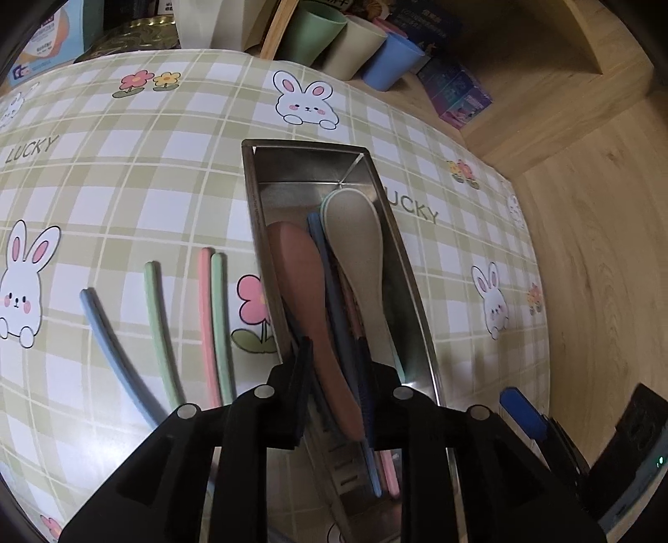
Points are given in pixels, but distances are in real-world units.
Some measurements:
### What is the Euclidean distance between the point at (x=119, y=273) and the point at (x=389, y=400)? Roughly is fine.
about 17 cm

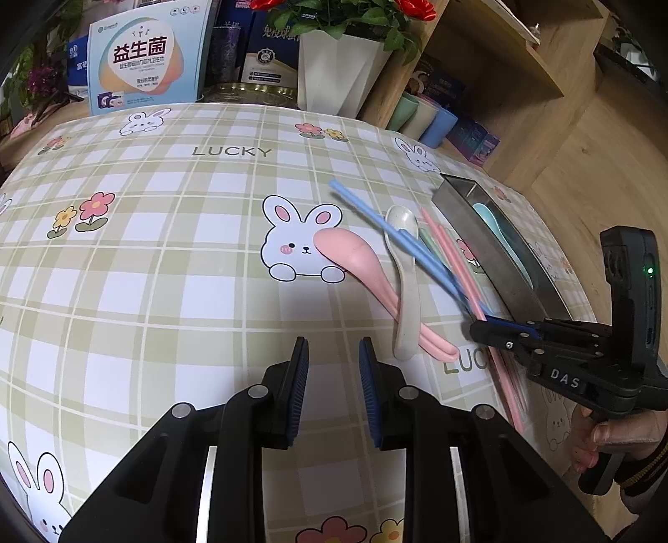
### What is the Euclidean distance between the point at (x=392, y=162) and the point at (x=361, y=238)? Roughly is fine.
about 21 cm

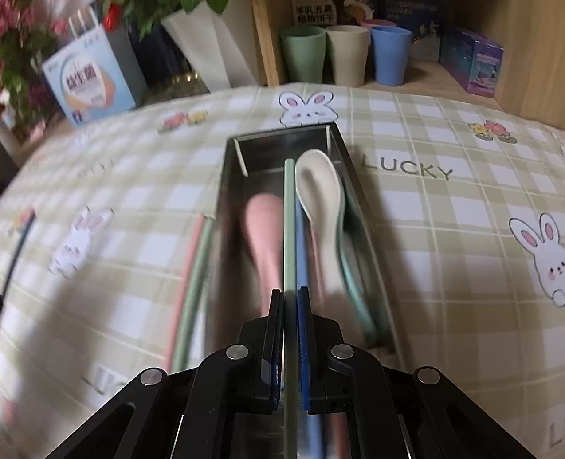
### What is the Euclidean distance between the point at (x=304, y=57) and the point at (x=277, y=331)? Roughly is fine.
about 40 cm

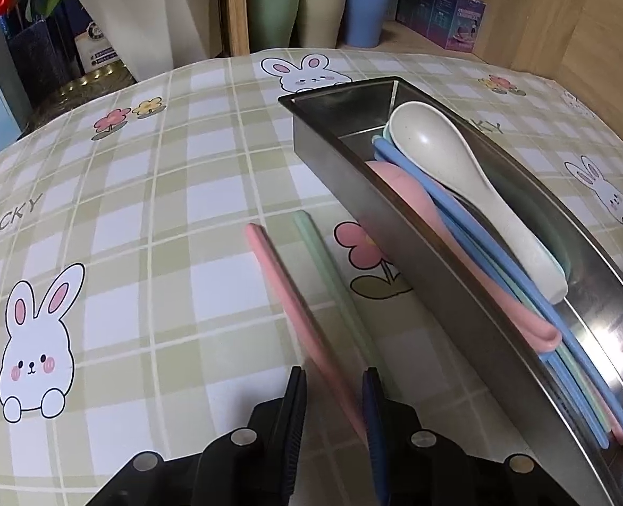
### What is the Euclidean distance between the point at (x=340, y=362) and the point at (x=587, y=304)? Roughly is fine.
about 14 cm

